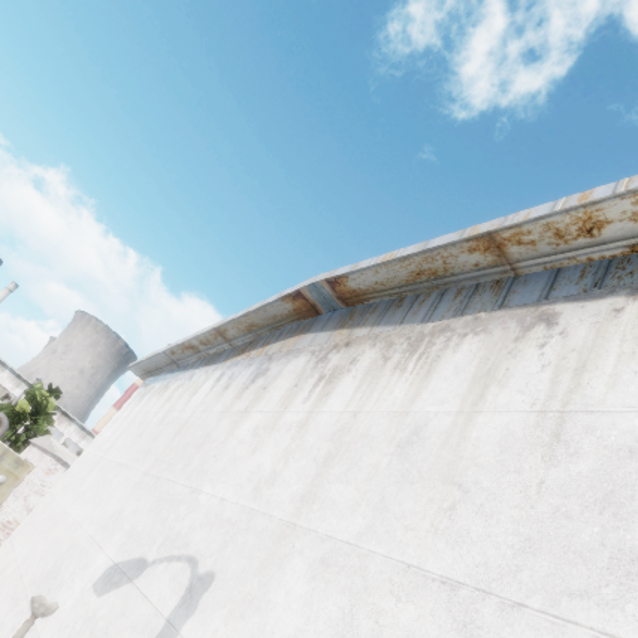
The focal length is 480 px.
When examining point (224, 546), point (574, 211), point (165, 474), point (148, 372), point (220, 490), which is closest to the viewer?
point (574, 211)

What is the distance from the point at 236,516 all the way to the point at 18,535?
878 cm

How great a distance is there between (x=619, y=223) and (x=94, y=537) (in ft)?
26.6

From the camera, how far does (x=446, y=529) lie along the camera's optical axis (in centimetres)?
335

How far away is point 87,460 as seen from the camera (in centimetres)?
1127

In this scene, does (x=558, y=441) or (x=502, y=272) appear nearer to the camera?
(x=558, y=441)

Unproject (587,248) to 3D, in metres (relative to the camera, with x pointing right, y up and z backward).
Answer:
(2.33, 0.58, -4.59)

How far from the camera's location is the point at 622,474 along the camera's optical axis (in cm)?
294

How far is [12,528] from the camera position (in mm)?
18491

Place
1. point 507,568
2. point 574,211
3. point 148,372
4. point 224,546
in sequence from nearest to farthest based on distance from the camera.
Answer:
1. point 507,568
2. point 574,211
3. point 224,546
4. point 148,372

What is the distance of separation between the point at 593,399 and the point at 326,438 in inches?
102

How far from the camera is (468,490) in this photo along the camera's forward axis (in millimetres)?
3494

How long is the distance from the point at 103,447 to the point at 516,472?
414 inches

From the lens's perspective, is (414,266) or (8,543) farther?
(8,543)

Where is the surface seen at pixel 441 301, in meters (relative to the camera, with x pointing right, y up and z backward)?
(1.40, 0.17, -5.86)

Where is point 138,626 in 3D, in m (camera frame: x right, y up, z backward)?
(-1.94, -3.32, -4.68)

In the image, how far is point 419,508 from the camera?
364 cm

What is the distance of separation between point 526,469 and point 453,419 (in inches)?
34.8

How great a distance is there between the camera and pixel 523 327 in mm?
4533

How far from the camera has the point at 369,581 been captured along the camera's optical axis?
3380 millimetres

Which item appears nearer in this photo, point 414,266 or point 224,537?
point 224,537

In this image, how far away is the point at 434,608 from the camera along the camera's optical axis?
2941 mm

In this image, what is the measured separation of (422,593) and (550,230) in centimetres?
332
